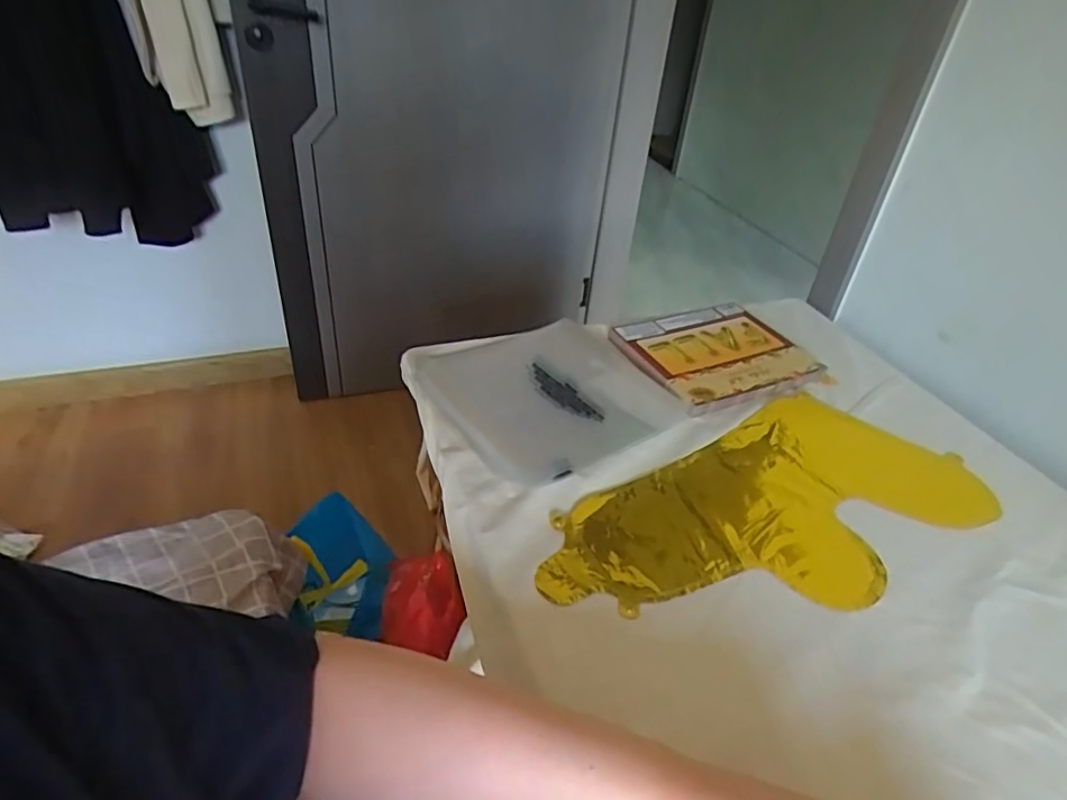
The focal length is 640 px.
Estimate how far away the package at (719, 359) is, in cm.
74.9
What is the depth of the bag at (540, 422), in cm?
68.0
